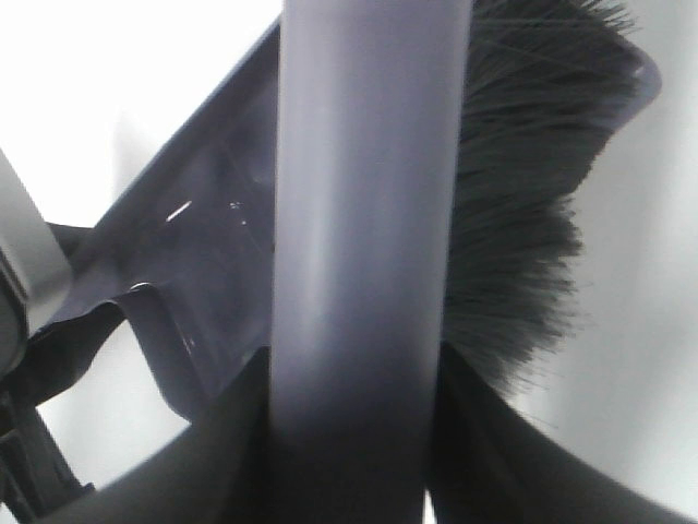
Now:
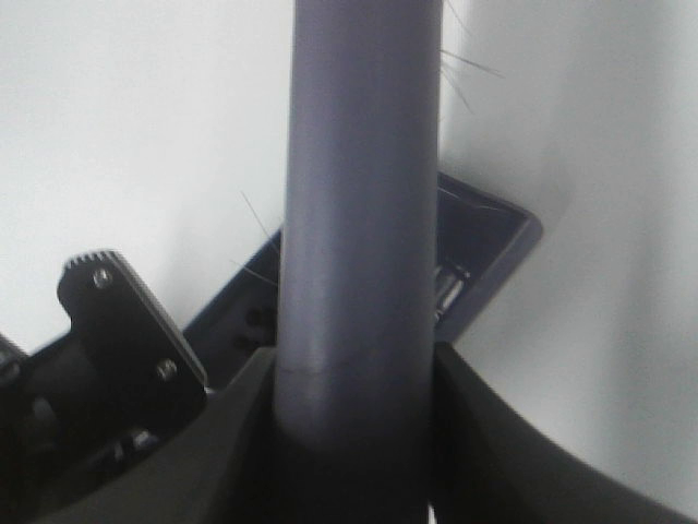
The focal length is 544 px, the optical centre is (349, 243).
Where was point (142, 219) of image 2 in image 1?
[62, 104]
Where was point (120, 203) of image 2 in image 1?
[40, 82]
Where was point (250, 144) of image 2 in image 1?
[163, 20]
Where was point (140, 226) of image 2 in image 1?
[61, 112]
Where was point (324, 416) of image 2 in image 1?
moved
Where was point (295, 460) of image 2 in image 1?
moved
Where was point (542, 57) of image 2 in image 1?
out of view
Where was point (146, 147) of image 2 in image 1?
[59, 15]
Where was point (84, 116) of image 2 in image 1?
out of view
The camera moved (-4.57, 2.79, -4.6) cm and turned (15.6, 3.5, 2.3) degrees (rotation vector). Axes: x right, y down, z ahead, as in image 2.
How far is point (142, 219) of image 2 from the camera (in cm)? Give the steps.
In image 1: (62, 104)
Lens distortion: small
Without the rotation = (62, 104) rotated by (-15.6, -3.5, -2.3) degrees = (25, 265)
Disparity in x = 25 - 142 = -117 px
Pixels from centre = 25 - 349 = -324 px
Depth = (focal length * move right - pixels from centre * move ahead) / disparity = (544 * (-4.57) - (-324) * (-4.6)) / (-117) = (-2486.08 - 1490.4) / (-117) = -3976.48 / (-117) = 34.0 cm
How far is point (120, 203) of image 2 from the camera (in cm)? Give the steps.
In image 1: (40, 82)
Lens distortion: small
Without the rotation = (40, 82) rotated by (-15.6, -3.5, -2.3) degrees = (4, 245)
Disparity in x = 4 - 120 = -116 px
Pixels from centre = 4 - 349 = -345 px
Depth = (focal length * move right - pixels from centre * move ahead) / disparity = (544 * (-4.57) - (-345) * (-4.6)) / (-116) = (-2486.08 - 1587) / (-116) = -4073.08 / (-116) = 35.1 cm
